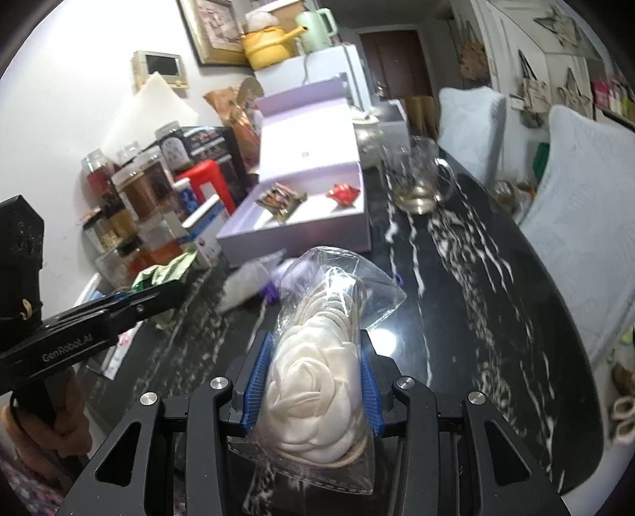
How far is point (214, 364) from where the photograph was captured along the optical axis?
0.243m

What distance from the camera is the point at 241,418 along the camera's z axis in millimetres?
65

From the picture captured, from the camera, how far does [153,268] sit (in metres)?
0.155

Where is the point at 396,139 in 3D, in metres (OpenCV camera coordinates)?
(0.221, -0.344, 0.549)

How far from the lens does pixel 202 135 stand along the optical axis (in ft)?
1.571

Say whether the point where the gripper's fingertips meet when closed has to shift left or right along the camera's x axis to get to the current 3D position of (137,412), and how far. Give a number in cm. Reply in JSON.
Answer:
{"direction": "left", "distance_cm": 5.8}

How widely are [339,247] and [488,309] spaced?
0.204 meters

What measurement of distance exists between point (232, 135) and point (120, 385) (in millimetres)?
566

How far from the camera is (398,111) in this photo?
0.495 metres

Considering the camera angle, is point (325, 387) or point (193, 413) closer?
point (193, 413)

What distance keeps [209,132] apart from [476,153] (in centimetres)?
74.2

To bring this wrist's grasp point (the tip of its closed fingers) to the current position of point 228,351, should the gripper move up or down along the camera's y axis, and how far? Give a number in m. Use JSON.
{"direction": "down", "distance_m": 0.054}

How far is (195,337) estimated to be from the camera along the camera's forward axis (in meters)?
0.283

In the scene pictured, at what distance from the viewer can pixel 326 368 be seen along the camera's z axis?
9.0 centimetres

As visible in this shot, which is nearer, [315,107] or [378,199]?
[378,199]

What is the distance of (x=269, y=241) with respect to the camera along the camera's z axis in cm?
33.9

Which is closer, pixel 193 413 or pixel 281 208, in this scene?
pixel 193 413

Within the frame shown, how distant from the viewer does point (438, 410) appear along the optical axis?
0.064 metres

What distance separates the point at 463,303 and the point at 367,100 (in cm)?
109.3

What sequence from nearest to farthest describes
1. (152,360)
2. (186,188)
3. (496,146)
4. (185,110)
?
(152,360) < (186,188) < (496,146) < (185,110)

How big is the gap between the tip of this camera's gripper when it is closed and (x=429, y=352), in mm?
125

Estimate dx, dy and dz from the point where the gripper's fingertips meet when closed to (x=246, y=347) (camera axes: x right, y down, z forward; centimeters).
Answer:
(-7.3, 4.7, 12.4)

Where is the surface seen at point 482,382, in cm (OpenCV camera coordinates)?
(14.1, 9.2, 15.2)

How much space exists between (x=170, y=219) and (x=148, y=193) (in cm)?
7.7

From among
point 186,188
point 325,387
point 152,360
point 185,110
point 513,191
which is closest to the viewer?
point 325,387

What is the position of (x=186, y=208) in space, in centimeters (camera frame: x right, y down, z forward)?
(-24.6, -12.1, 42.3)

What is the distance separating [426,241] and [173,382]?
368 mm
